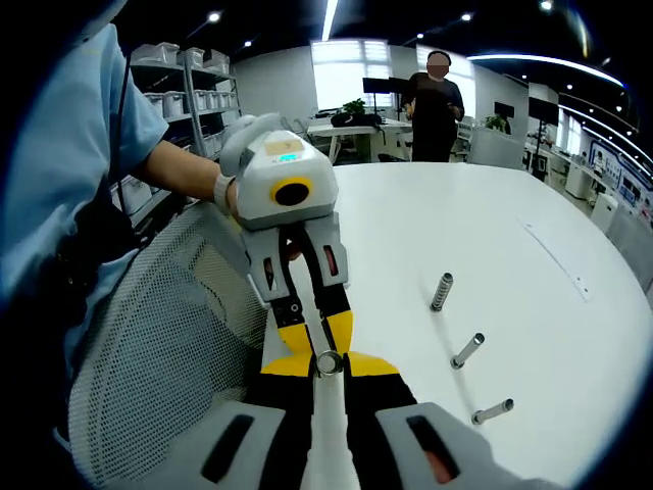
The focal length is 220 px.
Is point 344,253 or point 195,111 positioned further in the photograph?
point 195,111

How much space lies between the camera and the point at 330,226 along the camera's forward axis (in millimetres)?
183

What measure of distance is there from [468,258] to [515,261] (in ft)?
0.361

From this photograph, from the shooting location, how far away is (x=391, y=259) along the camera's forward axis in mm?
335

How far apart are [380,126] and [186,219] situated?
2.136 meters

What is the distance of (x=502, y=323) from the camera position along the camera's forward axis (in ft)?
0.693

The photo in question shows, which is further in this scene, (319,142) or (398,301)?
(319,142)

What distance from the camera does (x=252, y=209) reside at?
142mm

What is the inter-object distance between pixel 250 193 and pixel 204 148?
2245 millimetres

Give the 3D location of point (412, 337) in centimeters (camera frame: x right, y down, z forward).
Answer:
(9.7, 10.0, 22.7)

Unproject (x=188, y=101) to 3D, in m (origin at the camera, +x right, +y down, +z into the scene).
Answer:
(-1.318, -1.398, 1.289)

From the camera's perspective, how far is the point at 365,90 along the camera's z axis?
3161 mm

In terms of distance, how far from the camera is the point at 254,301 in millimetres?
316

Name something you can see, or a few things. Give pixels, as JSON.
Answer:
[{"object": "spring", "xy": [328, 361]}, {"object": "person", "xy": [436, 102]}, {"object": "mesh chair", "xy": [173, 347]}]

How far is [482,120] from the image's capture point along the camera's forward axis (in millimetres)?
3254

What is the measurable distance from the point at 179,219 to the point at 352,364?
0.256 m

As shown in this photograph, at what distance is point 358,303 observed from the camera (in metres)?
0.276

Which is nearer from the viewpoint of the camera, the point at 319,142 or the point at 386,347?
the point at 386,347
